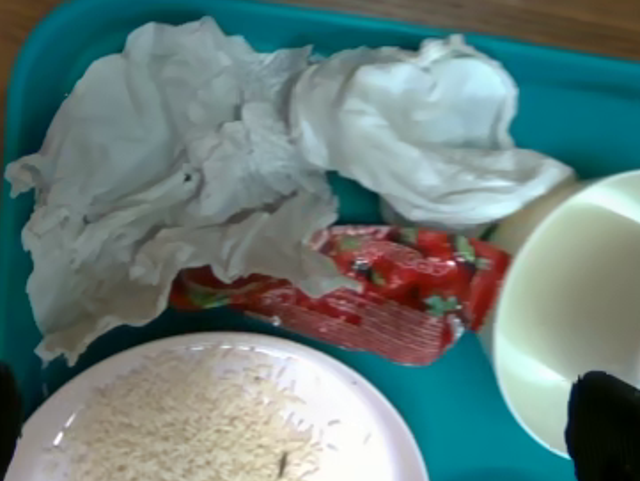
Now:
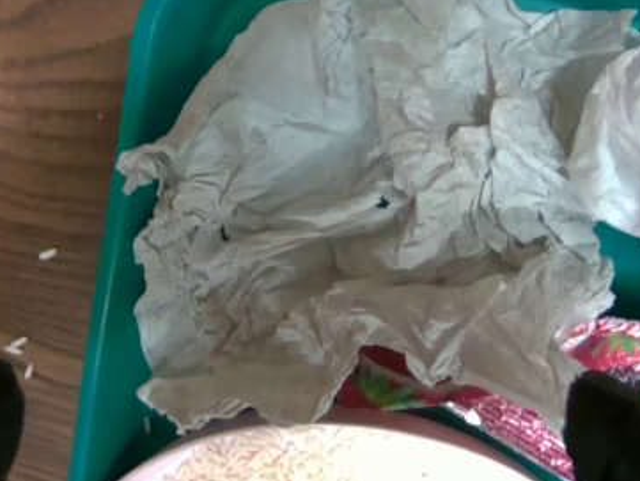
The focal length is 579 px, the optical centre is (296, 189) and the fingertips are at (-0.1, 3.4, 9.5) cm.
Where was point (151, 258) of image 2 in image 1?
[35, 243]
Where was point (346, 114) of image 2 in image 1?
[158, 128]
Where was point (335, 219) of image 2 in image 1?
[159, 192]
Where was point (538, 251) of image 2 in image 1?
[292, 197]
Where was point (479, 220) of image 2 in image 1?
[252, 183]
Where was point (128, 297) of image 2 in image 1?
[20, 280]
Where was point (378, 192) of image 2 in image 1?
[183, 170]
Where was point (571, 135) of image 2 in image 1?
[289, 119]
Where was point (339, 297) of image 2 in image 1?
[165, 237]
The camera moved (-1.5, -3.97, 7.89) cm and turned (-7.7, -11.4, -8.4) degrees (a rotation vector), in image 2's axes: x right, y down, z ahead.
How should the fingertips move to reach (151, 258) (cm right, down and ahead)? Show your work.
Same point in image 1: (35, 243)
Lens distortion: small
With the camera's turn undone = (35, 243) rotated by (7.7, 11.4, 8.4) degrees = (164, 136)
Disparity in y = 136 − 258 = -122 px
Pixels from centre = 136 − 189 = -53 px
Depth = (focal length × move down − pixels from centre × move ahead) ÷ disparity = (579 × (-3.97) − (-53) × 7.89) ÷ (-122) = (-2298.63 − (-418.17)) ÷ (-122) = -1880.46 ÷ (-122) = 15.4 cm
Right of the camera = (x − centre x) × depth ÷ focal length = (151 − 296) × 15.4 ÷ 579 = -3.9 cm
Down from the camera = (y − centre y) × depth ÷ focal length = (258 − 189) × 15.4 ÷ 579 = 1.8 cm
From the fingertips = (right, down, depth) − fingertips = (-3.9, 1.8, 15.4) − (-0.1, 3.4, 9.5) = (-3.8, -1.6, 5.9) cm
Between the fingers? no
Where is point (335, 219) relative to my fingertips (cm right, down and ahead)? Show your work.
Same point in image 1: (159, 192)
Lens distortion: small
With the camera's turn undone = (159, 192) rotated by (7.7, 11.4, 8.4) degrees = (282, 103)
Disparity in y = 103 − 219 = -116 px
Pixels from centre = 103 − 189 = -86 px
Depth = (focal length × move down − pixels from centre × move ahead) ÷ disparity = (579 × (-3.97) − (-86) × 7.89) ÷ (-116) = (-2298.63 − (-678.54)) ÷ (-116) = -1620.09 ÷ (-116) = 14.0 cm
Right of the camera = (x − centre x) × depth ÷ focal length = (335 − 296) × 14.0 ÷ 579 = 0.9 cm
Down from the camera = (y − centre y) × depth ÷ focal length = (219 − 189) × 14.0 ÷ 579 = 0.7 cm
From the fingertips = (right, down, depth) − fingertips = (0.9, 0.7, 14.0) − (-0.1, 3.4, 9.5) = (1.0, -2.7, 4.5) cm
Between the fingers? no
